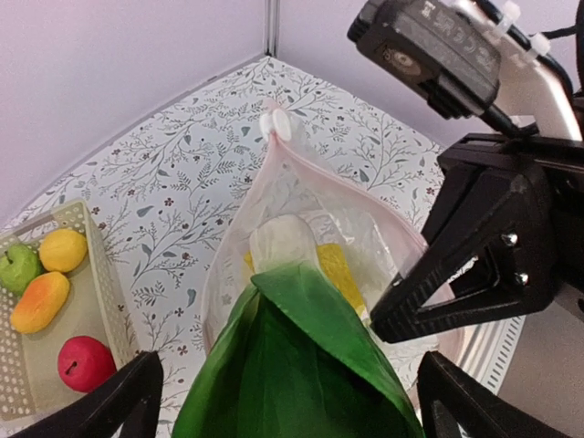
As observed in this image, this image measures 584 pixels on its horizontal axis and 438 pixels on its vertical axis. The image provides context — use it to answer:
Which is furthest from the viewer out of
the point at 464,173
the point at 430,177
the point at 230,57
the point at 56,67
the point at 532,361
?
the point at 230,57

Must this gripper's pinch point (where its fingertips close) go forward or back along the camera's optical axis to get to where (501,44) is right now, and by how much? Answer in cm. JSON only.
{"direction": "back", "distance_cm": 1.8}

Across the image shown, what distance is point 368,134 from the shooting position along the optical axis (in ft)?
2.065

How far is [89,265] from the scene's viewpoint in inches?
16.49

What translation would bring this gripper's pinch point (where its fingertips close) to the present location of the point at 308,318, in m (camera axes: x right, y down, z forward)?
(0.007, -0.014, 0.015)

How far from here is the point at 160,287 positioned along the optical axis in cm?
41.8

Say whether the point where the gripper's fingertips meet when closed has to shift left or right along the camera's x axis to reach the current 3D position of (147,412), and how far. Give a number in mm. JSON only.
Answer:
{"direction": "left", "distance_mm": 46}

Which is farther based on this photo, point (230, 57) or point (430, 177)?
point (230, 57)

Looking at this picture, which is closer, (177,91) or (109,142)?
(109,142)

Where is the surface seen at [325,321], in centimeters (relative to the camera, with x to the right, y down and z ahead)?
(1.3, 3.9, 10.8)

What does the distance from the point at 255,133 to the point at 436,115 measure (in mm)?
413

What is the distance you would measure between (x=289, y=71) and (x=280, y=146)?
0.712 metres

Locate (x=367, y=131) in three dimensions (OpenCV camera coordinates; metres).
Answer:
(0.167, -0.177, 0.634)

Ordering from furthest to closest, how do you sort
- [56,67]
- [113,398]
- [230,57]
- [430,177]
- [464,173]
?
[230,57]
[430,177]
[56,67]
[464,173]
[113,398]

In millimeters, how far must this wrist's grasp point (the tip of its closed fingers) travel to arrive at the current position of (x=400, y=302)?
50

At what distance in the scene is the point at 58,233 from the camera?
0.390 meters

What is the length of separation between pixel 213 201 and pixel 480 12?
0.478 meters

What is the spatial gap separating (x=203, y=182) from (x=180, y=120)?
0.193 meters

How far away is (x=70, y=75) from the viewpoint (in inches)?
17.29

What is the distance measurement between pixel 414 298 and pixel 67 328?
1.545 feet

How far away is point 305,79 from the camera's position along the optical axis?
73.4 centimetres

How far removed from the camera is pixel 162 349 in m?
0.370

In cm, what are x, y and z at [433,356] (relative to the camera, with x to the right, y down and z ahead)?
(4.7, 4.5, 8.6)

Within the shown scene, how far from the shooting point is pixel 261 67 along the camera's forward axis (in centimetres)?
76.1

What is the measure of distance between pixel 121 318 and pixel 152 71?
1.669 feet

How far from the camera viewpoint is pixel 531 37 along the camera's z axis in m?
0.070

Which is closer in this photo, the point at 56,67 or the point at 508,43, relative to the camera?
the point at 508,43
